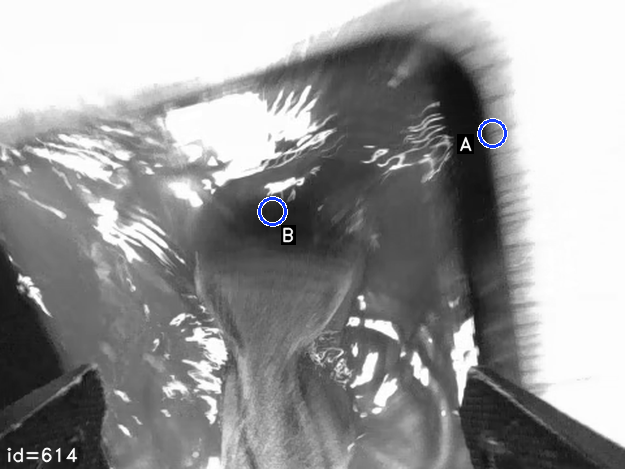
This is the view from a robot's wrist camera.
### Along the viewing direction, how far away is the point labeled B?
Around 167 millimetres.

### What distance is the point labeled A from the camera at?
161 millimetres from the camera.

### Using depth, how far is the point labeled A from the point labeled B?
I get 88 millimetres.

